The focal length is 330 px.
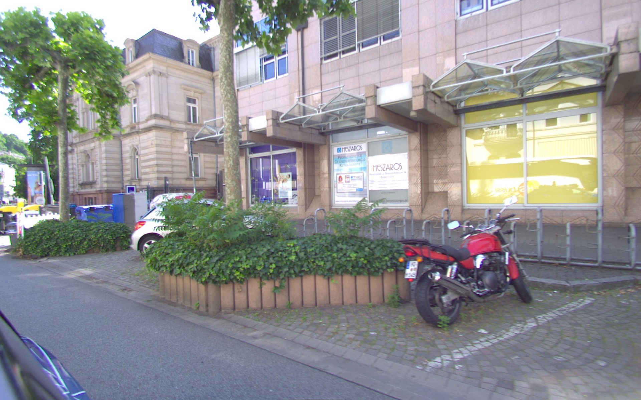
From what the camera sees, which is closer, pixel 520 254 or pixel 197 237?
pixel 520 254

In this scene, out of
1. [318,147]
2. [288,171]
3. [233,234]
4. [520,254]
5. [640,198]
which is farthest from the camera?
[288,171]

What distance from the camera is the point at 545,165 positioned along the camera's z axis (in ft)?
33.8

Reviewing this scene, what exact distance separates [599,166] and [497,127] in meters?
2.95

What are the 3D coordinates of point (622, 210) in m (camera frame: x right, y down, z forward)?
(7.99, 0.31, 8.66)

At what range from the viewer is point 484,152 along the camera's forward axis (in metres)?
11.3

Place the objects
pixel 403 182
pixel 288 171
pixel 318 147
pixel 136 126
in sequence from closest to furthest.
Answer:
pixel 403 182
pixel 318 147
pixel 288 171
pixel 136 126

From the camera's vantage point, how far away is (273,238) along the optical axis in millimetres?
5077

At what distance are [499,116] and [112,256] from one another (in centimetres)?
1264

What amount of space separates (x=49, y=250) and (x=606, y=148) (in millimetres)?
15688

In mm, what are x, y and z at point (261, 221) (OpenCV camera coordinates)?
(-883, 364, 5402)

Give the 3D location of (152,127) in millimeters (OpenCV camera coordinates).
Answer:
(-12320, -5263, 25227)

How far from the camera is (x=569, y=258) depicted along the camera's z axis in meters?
5.75

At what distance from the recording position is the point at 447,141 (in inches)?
470

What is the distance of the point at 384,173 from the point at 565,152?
222 inches

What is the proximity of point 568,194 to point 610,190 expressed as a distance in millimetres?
1193

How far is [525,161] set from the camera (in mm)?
10177

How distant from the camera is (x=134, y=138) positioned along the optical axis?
27.7 m

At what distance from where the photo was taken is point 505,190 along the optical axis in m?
10.9

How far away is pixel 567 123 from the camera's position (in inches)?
391

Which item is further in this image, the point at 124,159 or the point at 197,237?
the point at 124,159

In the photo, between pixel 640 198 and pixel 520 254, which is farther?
pixel 640 198

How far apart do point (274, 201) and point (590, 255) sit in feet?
19.0
